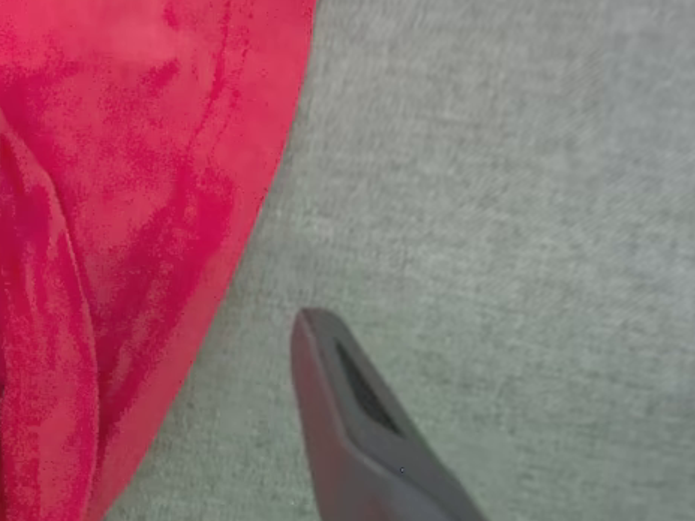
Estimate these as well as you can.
(1) What's the z-distance of the spot at (225, 8) from the camera?
Solution: roughly 5.8 in
(2) How far from the camera would you say the spot at (496, 159) is?
Solution: roughly 6.0 in
(3) What's the camera's distance to the spot at (358, 53)?
Solution: roughly 6.0 in
(4) What distance is the spot at (447, 21) from the camera at?
Solution: roughly 6.1 in
(5) Let me know whether the spot at (113, 150) is farther from the camera than 2.9 in.
Solution: yes
(6) I'd like to know the distance between the spot at (349, 180) and the spot at (113, 150).
Solution: roughly 1.8 in
(7) The spot at (349, 180) is how far from the camera?
Solution: roughly 5.9 in
